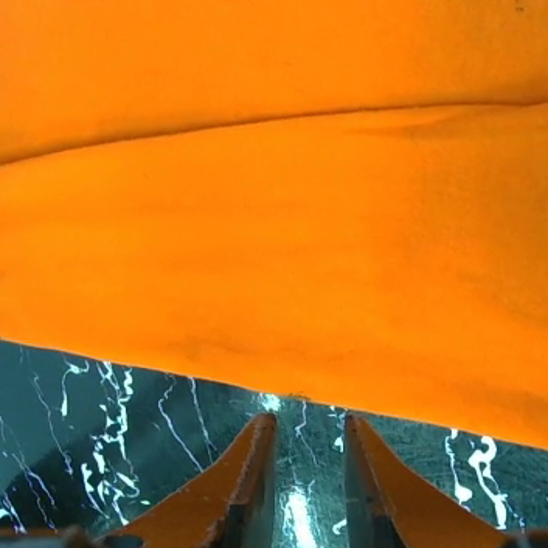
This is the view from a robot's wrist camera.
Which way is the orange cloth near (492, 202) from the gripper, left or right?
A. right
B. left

A.

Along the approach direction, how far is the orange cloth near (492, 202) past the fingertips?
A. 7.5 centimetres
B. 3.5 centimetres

A.

